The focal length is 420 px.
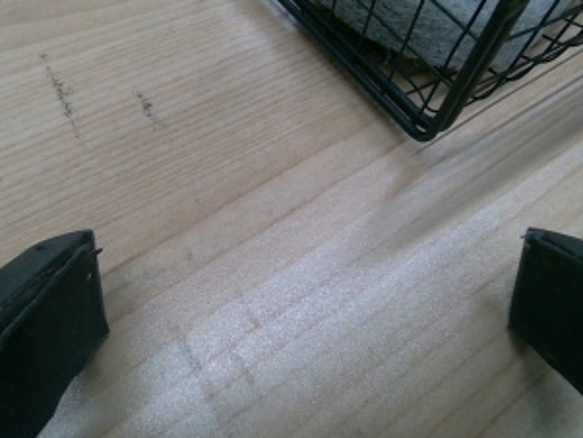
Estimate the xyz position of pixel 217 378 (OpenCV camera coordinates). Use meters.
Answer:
(-0.016, 0.035, 0.091)

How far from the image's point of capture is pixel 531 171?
0.400ft

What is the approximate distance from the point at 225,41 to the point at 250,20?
0.043 feet

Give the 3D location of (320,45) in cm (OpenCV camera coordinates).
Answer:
(0.9, -5.8, 14.0)

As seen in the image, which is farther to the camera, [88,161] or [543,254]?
[88,161]

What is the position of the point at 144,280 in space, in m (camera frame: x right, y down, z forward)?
(-0.036, 0.015, 0.101)

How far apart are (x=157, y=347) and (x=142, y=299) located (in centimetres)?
1.2

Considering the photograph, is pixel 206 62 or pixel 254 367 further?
pixel 206 62

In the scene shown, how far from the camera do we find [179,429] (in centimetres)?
8.6

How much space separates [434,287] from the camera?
0.104 m

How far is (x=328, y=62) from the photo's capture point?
0.137 metres

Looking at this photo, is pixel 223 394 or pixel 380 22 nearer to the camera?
pixel 223 394

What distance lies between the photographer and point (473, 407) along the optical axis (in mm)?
93

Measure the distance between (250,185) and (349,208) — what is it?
27 millimetres

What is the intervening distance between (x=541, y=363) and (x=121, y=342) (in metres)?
0.095

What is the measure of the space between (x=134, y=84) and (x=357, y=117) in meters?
0.070

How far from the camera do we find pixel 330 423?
0.089 m

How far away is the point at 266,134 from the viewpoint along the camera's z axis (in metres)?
0.123

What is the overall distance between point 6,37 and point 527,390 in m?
0.183

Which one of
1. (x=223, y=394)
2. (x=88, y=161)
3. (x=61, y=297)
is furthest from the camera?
(x=88, y=161)

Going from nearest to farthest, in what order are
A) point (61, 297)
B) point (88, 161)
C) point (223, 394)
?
point (61, 297), point (223, 394), point (88, 161)

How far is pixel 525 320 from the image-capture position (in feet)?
0.289

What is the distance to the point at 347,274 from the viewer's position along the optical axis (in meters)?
0.105
